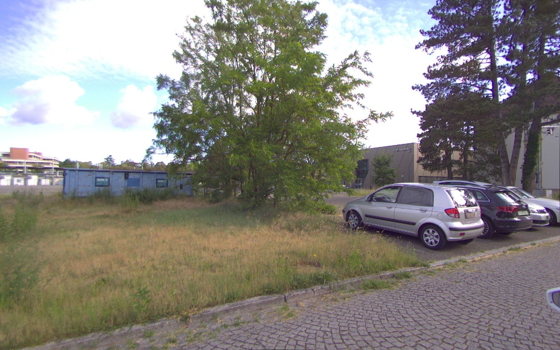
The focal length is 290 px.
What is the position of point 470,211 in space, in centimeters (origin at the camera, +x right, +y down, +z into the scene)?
(445, 77, 680)

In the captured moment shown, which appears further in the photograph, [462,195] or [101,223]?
[101,223]

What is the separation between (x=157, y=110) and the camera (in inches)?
524

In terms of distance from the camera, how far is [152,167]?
57.9 ft

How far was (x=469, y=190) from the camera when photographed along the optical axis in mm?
7302

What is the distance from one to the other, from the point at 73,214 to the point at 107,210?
1061 millimetres

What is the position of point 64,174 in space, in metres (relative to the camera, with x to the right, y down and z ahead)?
(-10.98, -0.10, 14.46)

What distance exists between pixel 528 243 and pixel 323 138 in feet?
20.4

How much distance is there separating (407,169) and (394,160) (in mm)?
3886

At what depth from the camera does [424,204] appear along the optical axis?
22.9 ft

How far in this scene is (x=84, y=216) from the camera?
390 inches

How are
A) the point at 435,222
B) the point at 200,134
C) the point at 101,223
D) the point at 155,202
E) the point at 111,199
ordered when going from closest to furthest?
the point at 435,222 → the point at 101,223 → the point at 155,202 → the point at 111,199 → the point at 200,134

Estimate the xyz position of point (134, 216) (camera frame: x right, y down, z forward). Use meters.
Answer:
(-4.89, 1.24, 9.53)

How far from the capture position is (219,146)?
50.8 ft

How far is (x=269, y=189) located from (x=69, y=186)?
36.1ft

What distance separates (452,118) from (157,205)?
2640 centimetres

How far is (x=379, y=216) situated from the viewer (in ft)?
26.3

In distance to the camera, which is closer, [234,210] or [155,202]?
[234,210]

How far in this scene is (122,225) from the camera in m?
8.21

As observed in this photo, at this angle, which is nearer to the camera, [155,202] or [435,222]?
[435,222]

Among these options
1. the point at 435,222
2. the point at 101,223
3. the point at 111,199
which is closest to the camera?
the point at 435,222

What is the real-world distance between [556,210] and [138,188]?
18.3 m

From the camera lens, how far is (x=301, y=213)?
9.57 meters
